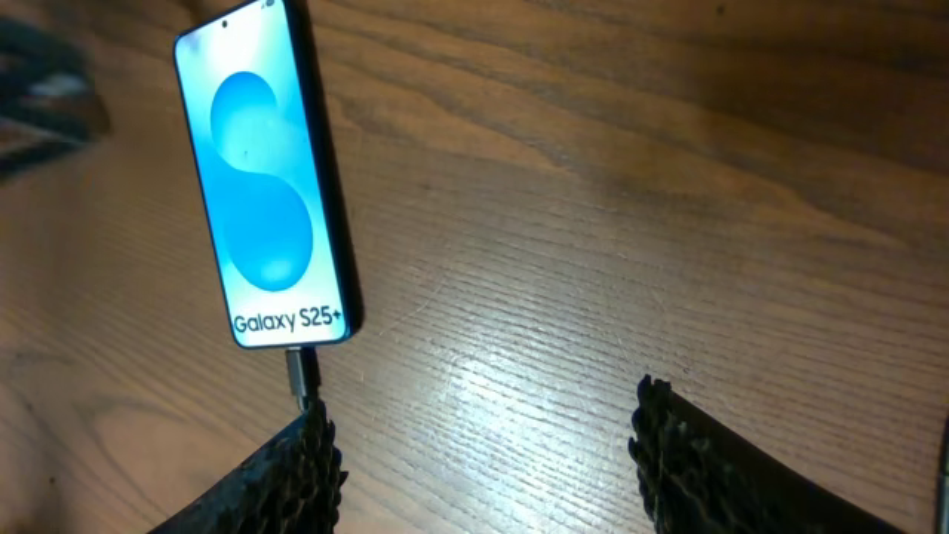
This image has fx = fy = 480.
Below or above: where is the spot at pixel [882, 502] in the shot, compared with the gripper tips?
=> below
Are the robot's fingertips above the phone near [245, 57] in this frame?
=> no
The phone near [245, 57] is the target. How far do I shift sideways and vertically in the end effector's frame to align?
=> left: 4.0 in, up: 2.6 in
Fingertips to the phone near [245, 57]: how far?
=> 7.8 in
